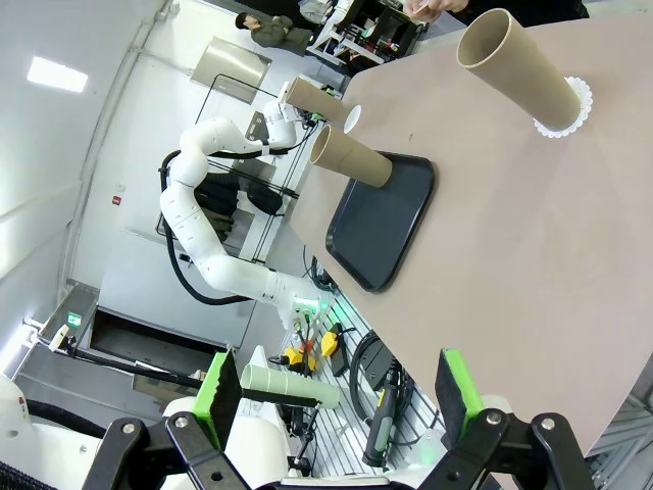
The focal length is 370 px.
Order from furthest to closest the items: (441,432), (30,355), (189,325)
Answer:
(189,325) → (30,355) → (441,432)

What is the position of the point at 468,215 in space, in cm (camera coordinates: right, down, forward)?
(20.5, -6.0, 50.9)

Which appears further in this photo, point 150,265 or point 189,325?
point 189,325

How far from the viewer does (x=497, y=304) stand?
0.416 meters

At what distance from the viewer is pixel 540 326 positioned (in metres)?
0.350

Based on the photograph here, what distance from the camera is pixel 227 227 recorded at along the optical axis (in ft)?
14.081

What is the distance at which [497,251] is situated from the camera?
0.440 metres

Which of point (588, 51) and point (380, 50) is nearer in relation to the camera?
point (588, 51)

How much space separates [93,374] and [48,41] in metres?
3.185

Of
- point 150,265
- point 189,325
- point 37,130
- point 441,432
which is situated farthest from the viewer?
point 189,325

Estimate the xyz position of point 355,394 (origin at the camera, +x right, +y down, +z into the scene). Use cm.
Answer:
(6.8, 33.6, 85.9)

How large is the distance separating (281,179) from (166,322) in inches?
92.42

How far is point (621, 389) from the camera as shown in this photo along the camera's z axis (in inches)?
9.50

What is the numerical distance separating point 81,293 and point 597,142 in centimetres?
527.6

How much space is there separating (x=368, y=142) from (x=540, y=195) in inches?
22.55

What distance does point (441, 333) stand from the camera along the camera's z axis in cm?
48.7

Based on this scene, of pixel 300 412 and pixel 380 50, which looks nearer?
pixel 300 412

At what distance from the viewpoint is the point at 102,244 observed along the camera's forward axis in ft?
13.449

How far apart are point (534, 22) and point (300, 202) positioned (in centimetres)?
93.0

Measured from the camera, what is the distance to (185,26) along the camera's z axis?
3.568 meters

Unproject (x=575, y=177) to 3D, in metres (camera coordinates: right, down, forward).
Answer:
(0.288, -0.093, 0.354)

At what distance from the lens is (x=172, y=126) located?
3.938 meters

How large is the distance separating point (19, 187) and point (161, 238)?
203.5 cm
